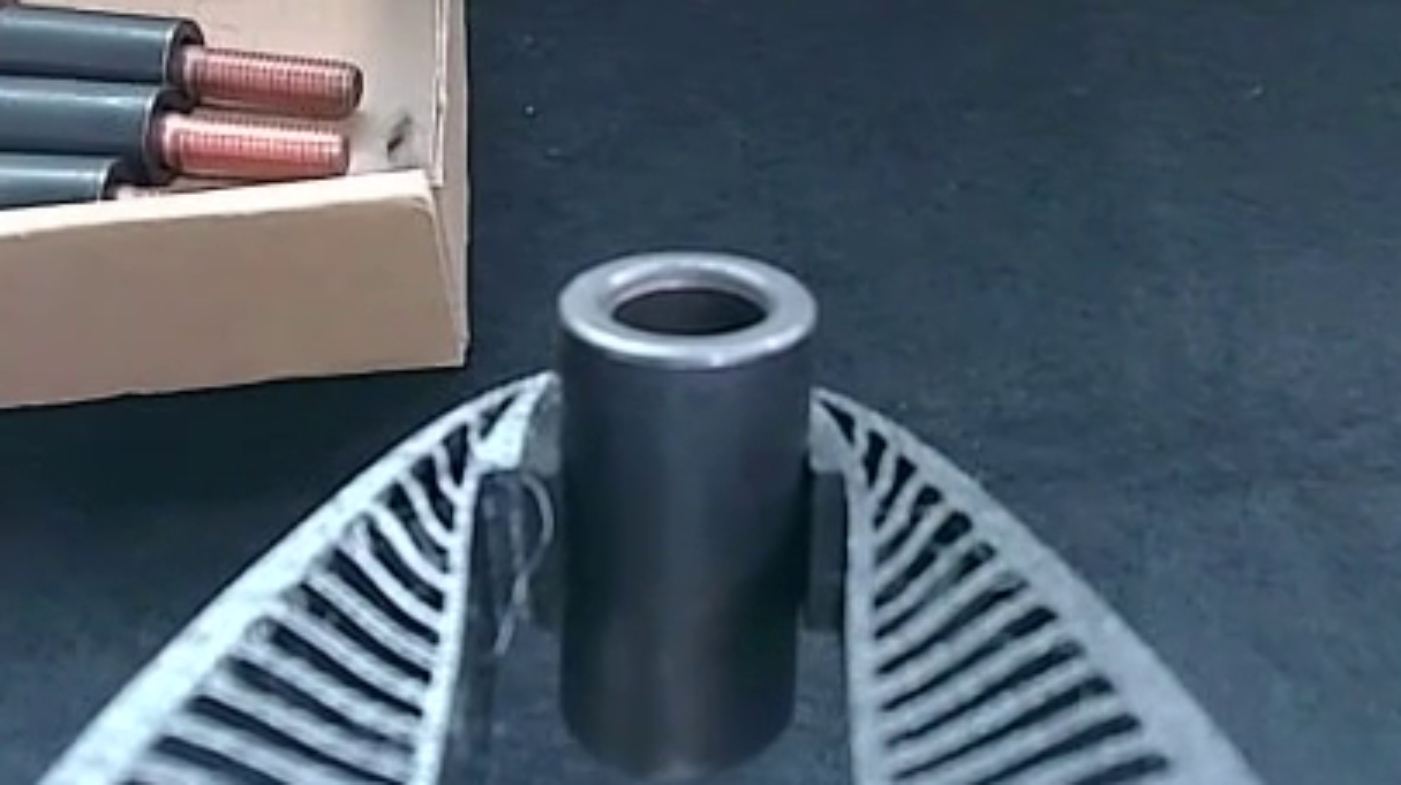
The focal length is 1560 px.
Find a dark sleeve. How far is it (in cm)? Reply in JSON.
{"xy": [679, 541], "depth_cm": 11.8}
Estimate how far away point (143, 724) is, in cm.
8.9
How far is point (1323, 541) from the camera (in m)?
0.242
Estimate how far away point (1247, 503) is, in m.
0.248
